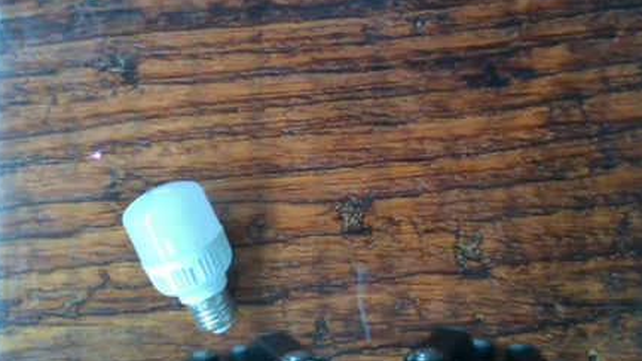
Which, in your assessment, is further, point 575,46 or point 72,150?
point 72,150

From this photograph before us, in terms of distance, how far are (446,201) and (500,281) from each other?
6.1 centimetres

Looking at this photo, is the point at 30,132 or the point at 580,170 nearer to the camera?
the point at 580,170

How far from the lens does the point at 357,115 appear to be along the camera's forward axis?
0.428 m

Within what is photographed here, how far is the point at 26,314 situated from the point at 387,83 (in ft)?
0.902

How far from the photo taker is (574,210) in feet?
1.358

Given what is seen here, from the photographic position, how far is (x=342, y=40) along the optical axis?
1.405 feet

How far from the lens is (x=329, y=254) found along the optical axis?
432 mm

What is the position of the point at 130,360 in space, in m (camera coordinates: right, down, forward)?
(-0.121, 0.114, 0.447)

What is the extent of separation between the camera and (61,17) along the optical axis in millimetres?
447

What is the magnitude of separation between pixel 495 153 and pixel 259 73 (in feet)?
0.525

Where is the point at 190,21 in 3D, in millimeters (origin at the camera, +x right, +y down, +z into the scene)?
(-84, -103, 438)

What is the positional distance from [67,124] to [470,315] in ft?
0.938

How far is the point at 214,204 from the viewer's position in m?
0.439

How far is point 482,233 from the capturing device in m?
0.421

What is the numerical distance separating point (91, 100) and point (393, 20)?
0.201 meters

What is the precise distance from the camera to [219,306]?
1.364ft

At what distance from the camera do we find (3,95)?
0.452 metres

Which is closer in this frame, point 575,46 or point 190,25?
point 575,46

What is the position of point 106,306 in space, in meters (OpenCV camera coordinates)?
(-0.137, 0.081, 0.448)

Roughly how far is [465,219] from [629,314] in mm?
117
